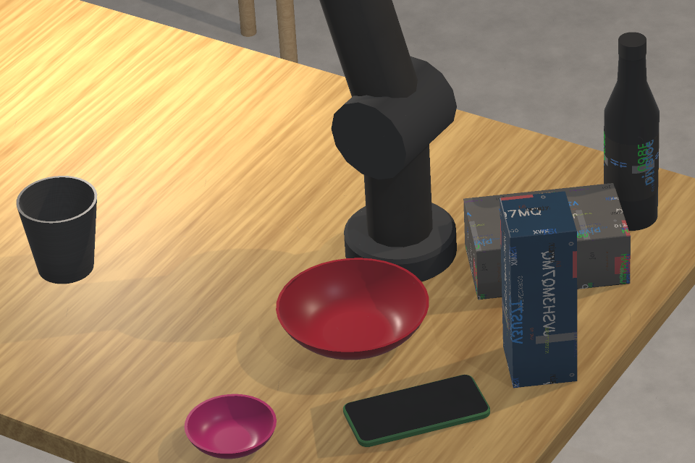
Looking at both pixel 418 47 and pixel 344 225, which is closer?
pixel 344 225

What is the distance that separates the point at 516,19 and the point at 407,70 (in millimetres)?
2061

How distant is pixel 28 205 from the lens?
3.09 meters

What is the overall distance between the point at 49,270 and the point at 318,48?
192.2cm

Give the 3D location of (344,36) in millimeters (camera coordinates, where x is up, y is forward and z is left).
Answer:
(202, 2924, 3)

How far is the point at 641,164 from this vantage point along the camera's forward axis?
3.06 metres

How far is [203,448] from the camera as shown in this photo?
9.240ft

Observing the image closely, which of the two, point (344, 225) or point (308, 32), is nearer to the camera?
point (344, 225)

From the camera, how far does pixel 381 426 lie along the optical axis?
9.370 ft

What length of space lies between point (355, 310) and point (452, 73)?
6.184 ft

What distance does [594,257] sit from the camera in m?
3.01

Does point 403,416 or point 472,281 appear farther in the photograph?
point 472,281

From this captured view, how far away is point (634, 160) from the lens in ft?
10.04

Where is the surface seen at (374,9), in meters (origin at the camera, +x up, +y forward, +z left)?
(0.229, 2.910, -0.028)

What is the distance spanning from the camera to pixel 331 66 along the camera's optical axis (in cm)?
490.0

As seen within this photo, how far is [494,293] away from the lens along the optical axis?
3.03 meters

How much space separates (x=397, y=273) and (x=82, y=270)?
13.78 inches
